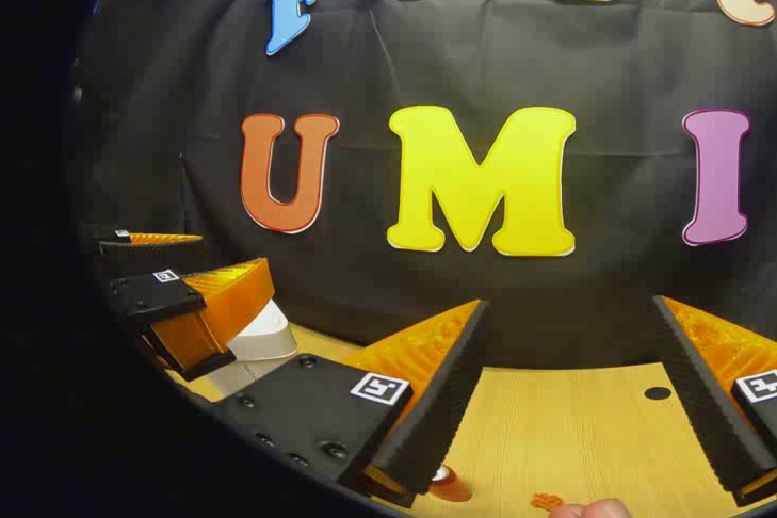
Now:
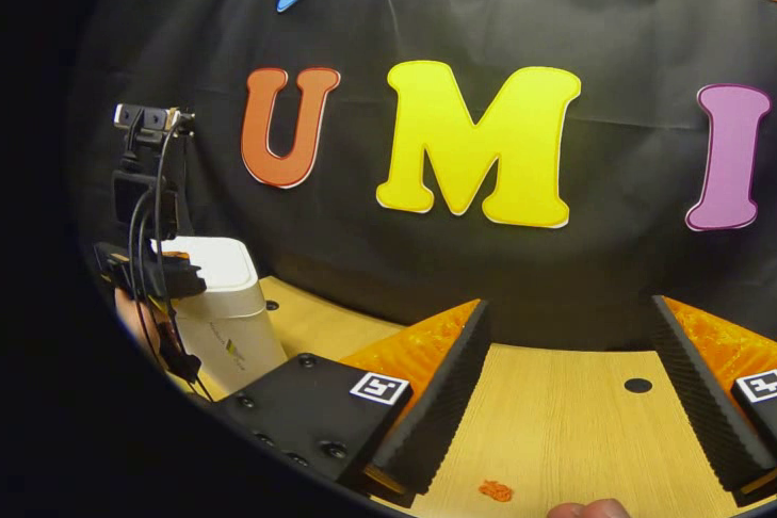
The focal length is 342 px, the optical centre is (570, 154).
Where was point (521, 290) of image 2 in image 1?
[536, 316]
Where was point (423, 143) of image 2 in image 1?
[430, 185]
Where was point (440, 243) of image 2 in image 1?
[454, 279]
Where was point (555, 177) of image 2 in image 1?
[559, 209]
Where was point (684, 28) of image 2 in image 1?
[664, 59]
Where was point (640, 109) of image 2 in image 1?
[631, 139]
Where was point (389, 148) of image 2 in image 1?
[397, 192]
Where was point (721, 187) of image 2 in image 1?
[711, 203]
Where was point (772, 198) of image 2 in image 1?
[760, 209]
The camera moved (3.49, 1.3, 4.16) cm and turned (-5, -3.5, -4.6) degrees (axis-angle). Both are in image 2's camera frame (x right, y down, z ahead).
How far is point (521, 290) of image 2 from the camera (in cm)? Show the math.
Same point in image 1: (536, 316)
Lens distortion: too large to triangulate
Estimated depth ~ 57.3 cm
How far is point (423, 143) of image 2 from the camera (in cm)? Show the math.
Same point in image 1: (430, 185)
Lens distortion: too large to triangulate
Estimated depth ~ 54.3 cm
